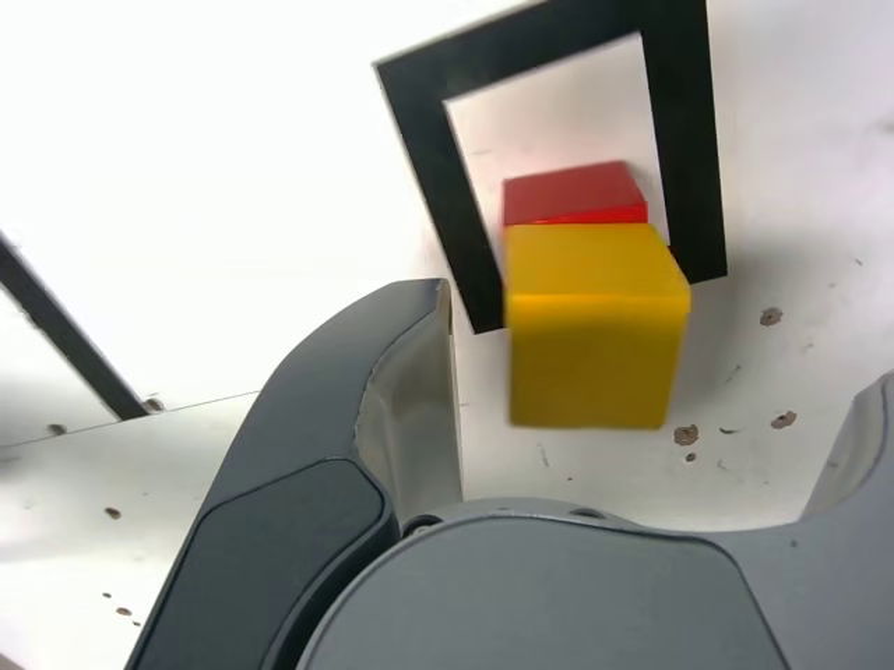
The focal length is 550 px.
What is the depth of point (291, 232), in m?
0.206
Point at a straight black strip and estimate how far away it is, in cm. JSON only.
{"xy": [56, 328], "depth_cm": 24.4}
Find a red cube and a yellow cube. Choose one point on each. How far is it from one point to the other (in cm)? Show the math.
Red cube: at (573, 194), depth ≈ 16.4 cm
Yellow cube: at (594, 328), depth ≈ 12.0 cm
Gap in the image plane ≈ 4.1 cm
Depth gap = 16.4 - 12.0 = 4.4 cm
Straight-line distance = √(gap in the image plane² + depth gap²) = √(4.1² + 4.4²) = 6.0 cm
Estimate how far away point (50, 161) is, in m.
0.200
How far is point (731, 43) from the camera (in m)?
0.158
